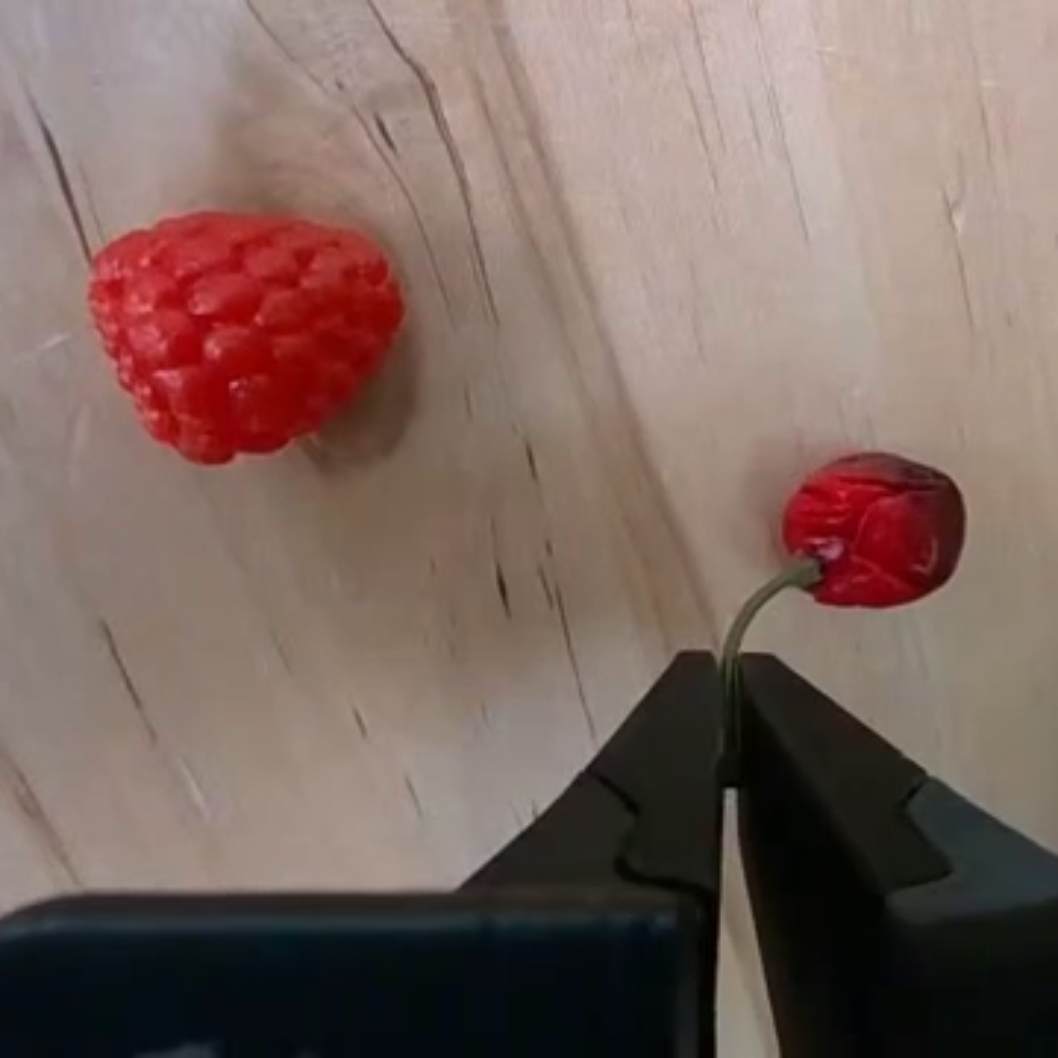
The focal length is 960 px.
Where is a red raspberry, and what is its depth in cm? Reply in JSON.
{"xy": [245, 333], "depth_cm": 8.3}
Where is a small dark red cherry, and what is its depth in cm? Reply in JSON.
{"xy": [874, 530], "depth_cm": 11.6}
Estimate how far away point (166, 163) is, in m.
0.095
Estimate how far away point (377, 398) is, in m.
0.107
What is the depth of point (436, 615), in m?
0.115
